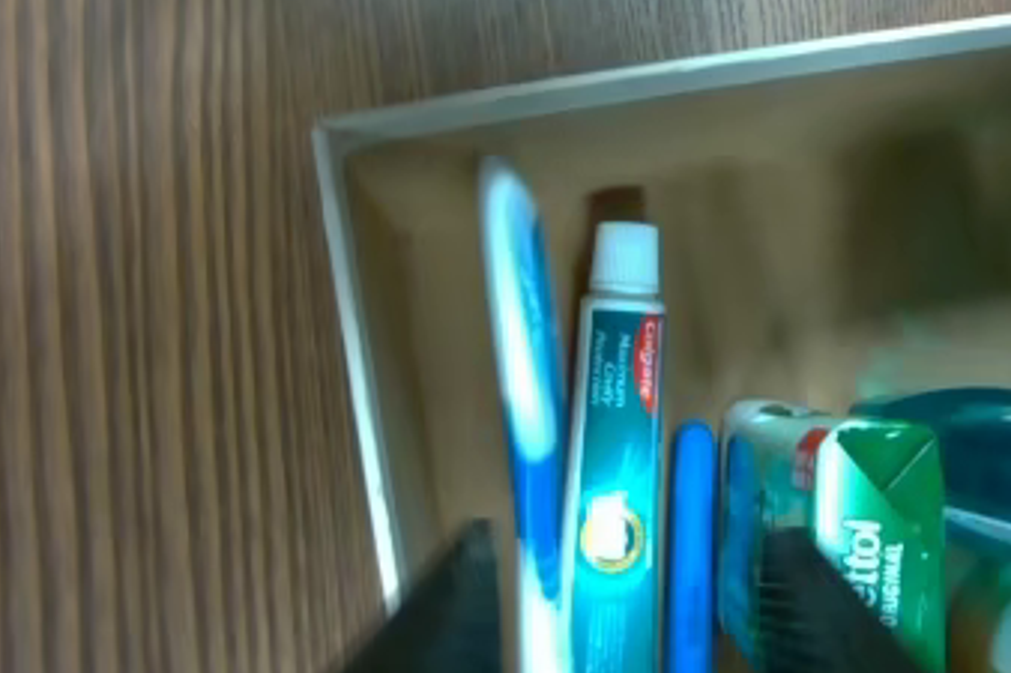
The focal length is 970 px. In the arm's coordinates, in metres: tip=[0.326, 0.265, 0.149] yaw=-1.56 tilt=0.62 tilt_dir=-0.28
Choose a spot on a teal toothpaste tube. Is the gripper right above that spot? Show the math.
Teal toothpaste tube: at (620, 318)
Going straight down, the gripper lands at: (530, 448)
Error right in the image ≈ 0.020 m
Error up in the image ≈ 0.033 m
Image right, in the arm's axes = (cos(yaw), sin(yaw)) = (cos(-1.56), sin(-1.56)) = (0.011, -1.000)
Image up, in the arm's axes = (-sin(yaw), cos(yaw)) = (1.000, 0.011)
Move = error right × image right + error up × image up = 0.020 × (0.011, -1.000) + 0.033 × (1.000, 0.011) = (0.033, -0.020) m
New position = tip + move = (0.326, 0.265) + (0.033, -0.020) = (0.359, 0.245) m
Length of the move = √(0.033² + (-0.020)²) = 0.039 m
Lined up (within 0.02 m)? 0.039 ≥ 0.02, so no
